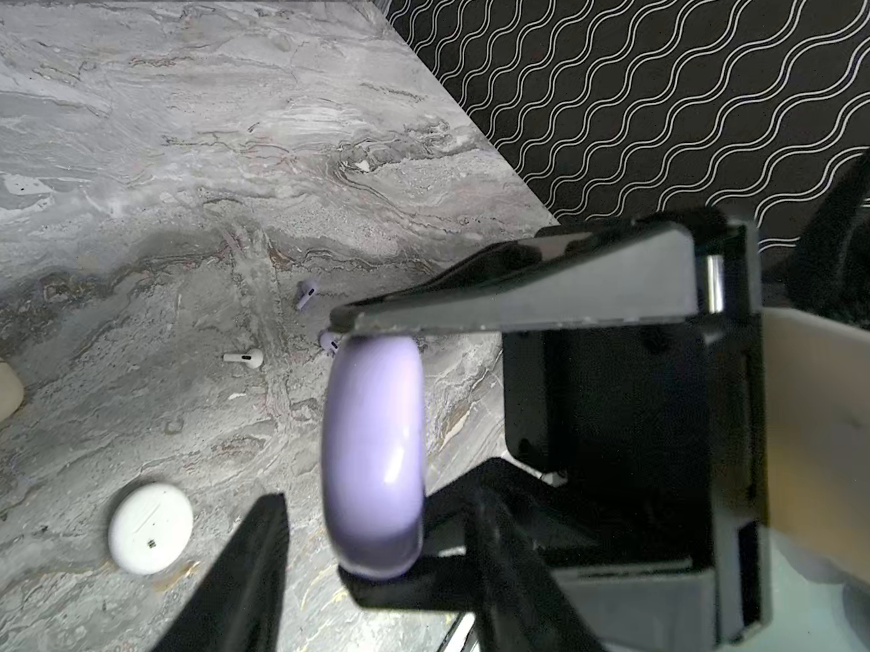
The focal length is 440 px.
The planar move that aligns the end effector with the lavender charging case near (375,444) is 0 cm left and 2 cm up.
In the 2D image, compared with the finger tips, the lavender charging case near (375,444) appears higher.
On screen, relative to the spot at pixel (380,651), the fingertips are higher.
